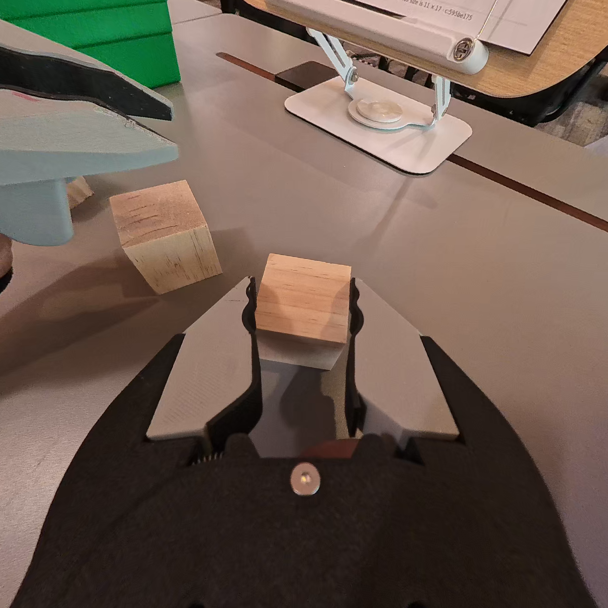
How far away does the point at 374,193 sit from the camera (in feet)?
0.894

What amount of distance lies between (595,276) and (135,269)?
401 millimetres

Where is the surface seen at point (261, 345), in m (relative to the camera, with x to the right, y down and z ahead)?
(-0.025, 0.024, 0.149)

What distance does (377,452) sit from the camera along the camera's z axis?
0.057 metres

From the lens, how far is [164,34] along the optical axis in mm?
318

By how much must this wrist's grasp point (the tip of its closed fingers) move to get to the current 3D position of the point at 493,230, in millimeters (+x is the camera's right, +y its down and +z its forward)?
(190, -59, 102)

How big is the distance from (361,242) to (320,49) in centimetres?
47.9

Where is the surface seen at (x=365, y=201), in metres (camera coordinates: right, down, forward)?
(0.063, -0.106, 0.264)

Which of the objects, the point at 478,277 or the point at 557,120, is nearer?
the point at 478,277

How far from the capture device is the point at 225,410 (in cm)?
6.6

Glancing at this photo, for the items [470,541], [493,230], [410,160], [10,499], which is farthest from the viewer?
[410,160]

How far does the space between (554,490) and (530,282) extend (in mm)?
158

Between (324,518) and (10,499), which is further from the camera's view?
(10,499)

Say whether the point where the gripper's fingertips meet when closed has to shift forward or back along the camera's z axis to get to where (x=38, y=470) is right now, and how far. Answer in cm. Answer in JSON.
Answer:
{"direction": "back", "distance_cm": 1.8}

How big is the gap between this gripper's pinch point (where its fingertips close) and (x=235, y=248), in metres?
0.096

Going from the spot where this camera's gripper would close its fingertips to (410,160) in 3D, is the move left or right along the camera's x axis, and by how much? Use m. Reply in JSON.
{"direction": "right", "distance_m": 0.127}

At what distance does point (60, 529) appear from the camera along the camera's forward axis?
0.046m

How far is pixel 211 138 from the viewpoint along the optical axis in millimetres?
302

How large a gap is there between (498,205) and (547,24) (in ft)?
0.477

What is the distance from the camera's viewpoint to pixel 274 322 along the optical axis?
13.0 cm

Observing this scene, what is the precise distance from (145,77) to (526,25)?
409mm

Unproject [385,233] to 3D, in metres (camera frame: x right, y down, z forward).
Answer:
(0.077, -0.067, 0.242)

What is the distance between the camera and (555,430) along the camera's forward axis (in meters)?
0.163

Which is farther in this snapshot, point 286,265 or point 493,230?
point 493,230

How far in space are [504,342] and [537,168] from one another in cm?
27.3

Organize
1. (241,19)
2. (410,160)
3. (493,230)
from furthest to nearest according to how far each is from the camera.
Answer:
(241,19)
(410,160)
(493,230)

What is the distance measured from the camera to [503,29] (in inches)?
6.76
